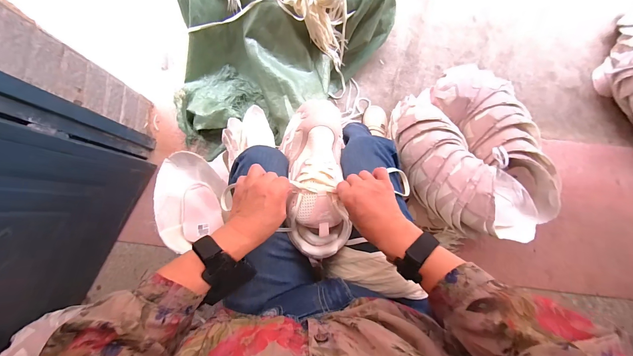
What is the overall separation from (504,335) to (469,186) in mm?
438

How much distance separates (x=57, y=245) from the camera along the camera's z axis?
0.675m

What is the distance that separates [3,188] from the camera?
1.697 feet

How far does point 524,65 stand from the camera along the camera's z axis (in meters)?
1.009

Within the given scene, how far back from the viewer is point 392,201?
0.363m

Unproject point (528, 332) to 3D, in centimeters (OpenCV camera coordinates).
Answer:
(18.7, 13.7, 23.7)

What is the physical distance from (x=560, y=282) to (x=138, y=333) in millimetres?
1178

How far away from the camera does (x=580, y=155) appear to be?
937mm

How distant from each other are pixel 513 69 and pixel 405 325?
3.684 feet

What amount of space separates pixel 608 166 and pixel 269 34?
1.236 metres

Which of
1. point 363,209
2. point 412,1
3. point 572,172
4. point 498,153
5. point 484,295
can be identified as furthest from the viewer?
point 412,1

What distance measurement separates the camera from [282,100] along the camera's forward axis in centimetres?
83.1

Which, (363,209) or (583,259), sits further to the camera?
(583,259)

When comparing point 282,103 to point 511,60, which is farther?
point 511,60

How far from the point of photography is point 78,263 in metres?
0.746

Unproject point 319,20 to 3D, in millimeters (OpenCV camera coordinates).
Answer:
(8, -439, 749)

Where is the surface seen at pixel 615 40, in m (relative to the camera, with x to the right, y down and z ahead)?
(1.114, -0.511, 0.998)

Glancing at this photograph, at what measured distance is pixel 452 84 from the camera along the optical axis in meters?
0.683

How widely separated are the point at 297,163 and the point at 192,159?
0.261 metres

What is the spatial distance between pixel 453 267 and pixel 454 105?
543 millimetres

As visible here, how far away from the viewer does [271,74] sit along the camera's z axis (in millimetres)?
809

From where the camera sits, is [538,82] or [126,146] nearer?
[126,146]

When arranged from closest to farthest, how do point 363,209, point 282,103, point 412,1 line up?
point 363,209
point 282,103
point 412,1
